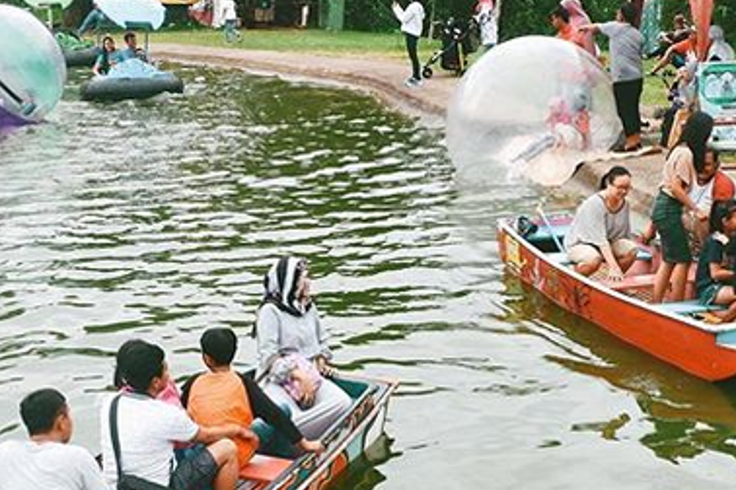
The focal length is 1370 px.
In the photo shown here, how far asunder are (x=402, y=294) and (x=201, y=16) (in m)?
39.8

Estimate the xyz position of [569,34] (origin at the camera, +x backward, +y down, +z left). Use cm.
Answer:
(-2020, -311, -297)

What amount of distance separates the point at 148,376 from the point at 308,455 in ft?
5.22

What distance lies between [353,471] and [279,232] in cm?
828

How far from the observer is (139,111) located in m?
31.1

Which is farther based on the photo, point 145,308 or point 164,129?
point 164,129

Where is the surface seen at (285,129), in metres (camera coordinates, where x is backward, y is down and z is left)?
(-27.80, -2.33, 1.66)

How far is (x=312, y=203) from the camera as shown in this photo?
20620 millimetres

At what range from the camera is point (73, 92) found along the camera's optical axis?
3580 cm

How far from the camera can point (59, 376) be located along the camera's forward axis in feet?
43.1

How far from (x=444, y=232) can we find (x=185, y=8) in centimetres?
3838

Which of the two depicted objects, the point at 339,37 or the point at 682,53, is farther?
the point at 339,37

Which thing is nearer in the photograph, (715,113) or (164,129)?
(715,113)

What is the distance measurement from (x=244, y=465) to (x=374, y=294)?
5.92m

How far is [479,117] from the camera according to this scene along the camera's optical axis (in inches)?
663

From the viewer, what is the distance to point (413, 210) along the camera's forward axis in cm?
1988

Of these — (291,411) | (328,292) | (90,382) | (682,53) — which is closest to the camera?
(291,411)

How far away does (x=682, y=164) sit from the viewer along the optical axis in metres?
12.8

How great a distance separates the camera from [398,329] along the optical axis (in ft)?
46.9

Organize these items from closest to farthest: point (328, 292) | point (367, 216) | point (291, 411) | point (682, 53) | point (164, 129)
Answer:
point (291, 411) < point (328, 292) < point (367, 216) < point (682, 53) < point (164, 129)

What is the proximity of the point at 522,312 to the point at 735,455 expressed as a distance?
4.24 m

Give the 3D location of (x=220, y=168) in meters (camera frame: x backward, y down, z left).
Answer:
(-23.74, -1.32, 2.53)

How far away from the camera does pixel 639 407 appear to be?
11.9 meters
